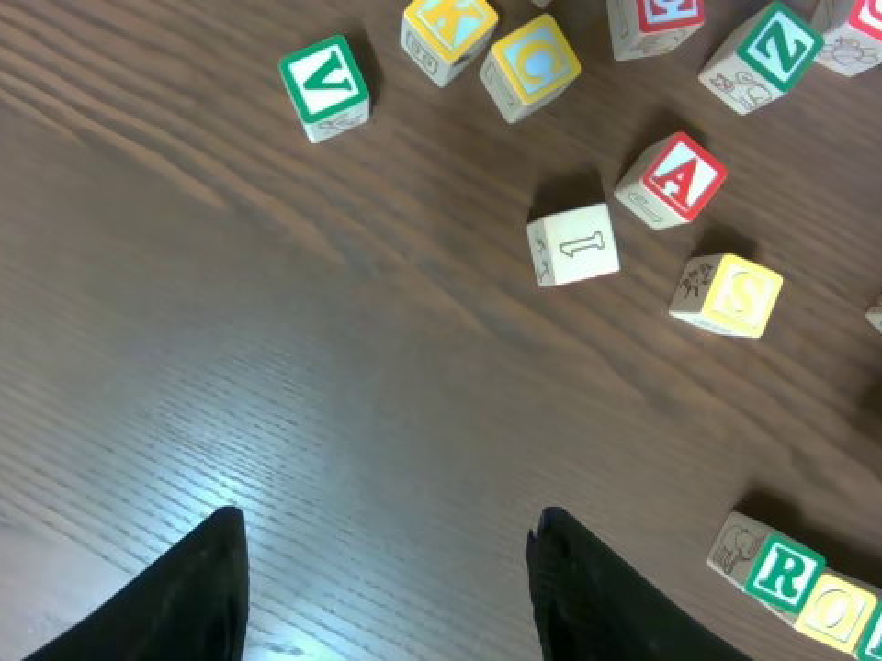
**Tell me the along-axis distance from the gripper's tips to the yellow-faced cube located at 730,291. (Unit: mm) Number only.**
170

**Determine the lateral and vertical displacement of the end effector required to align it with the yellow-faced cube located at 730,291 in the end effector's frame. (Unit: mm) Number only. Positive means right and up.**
151, -26

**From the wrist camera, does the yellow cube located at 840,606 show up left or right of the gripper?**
right

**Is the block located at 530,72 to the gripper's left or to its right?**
right

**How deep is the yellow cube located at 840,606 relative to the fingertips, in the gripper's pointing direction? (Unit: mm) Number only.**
116

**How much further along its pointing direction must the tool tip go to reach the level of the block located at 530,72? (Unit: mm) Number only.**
205

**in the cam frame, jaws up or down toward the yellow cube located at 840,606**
down

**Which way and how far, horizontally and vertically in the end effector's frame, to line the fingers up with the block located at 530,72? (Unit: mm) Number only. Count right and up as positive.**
62, 60

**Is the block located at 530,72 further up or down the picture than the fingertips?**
up

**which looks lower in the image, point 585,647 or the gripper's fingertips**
point 585,647

